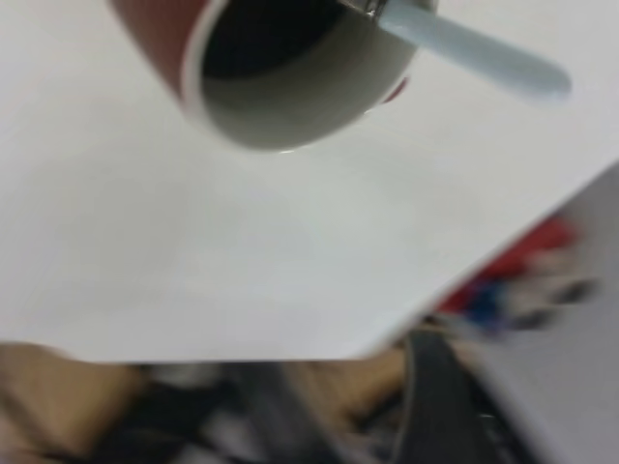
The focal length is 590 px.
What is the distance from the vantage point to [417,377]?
103mm

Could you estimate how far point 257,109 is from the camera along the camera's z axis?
218 mm

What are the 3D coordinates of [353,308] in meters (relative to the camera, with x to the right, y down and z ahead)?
(0.039, 0.072, 0.612)

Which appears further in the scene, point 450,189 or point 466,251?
point 466,251

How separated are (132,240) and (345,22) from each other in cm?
20.9

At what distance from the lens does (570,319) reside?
4.899 feet

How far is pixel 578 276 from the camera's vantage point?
1.438 m

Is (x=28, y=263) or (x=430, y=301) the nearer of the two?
(x=28, y=263)

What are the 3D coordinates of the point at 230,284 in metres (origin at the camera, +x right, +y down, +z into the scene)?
(-0.067, 0.036, 0.468)

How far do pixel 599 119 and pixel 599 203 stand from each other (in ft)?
3.456

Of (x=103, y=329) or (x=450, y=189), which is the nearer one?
(x=103, y=329)

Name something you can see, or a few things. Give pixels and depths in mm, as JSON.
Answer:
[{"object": "cup", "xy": [290, 96], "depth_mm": 224}, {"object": "spoon", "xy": [475, 54], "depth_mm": 188}]

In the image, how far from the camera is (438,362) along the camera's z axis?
108mm

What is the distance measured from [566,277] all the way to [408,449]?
58.51 inches

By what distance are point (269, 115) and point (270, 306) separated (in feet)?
1.076

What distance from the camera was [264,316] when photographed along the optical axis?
1.754 ft

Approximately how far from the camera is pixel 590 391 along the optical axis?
143.8 centimetres

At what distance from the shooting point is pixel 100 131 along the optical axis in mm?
294
